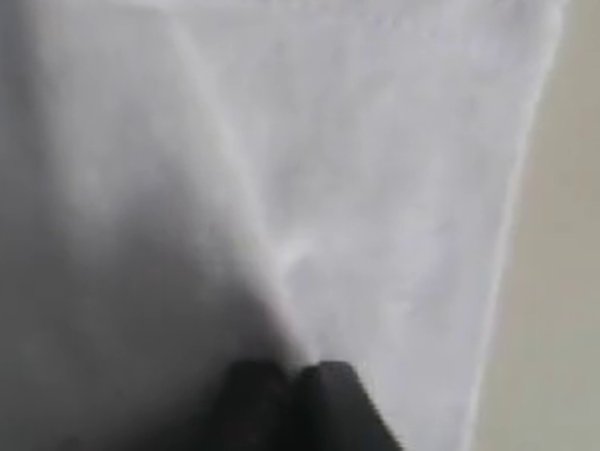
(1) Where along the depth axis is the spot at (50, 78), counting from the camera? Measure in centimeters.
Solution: 11 centimeters
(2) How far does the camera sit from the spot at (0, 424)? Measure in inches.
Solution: 4 inches
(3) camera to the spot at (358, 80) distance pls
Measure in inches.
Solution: 5 inches
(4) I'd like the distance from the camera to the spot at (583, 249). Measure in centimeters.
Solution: 13 centimeters
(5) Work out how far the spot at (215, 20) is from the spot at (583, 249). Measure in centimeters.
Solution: 5 centimeters
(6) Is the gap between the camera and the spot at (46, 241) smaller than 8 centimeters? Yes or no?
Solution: no
